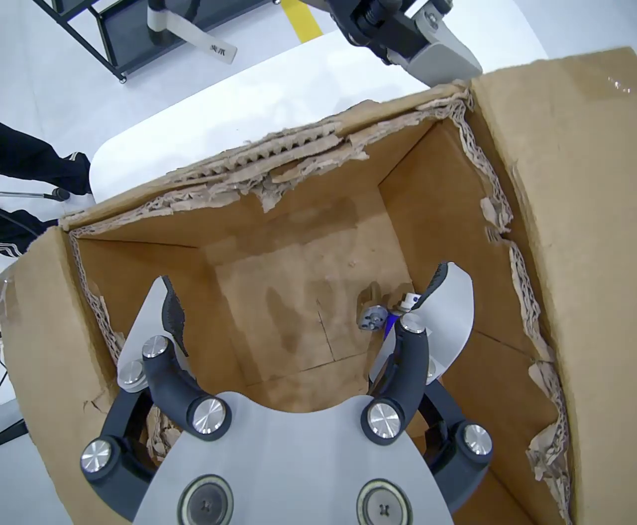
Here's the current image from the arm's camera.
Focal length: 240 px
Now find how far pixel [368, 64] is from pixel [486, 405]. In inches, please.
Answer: Around 15 inches.
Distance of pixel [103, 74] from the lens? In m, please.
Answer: Somewhere near 1.04 meters.
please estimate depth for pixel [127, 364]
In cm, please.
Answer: Depth: 8 centimeters.
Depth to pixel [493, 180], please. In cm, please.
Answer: About 11 centimeters.
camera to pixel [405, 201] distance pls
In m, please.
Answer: Around 0.21 meters.
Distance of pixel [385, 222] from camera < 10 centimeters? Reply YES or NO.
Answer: NO
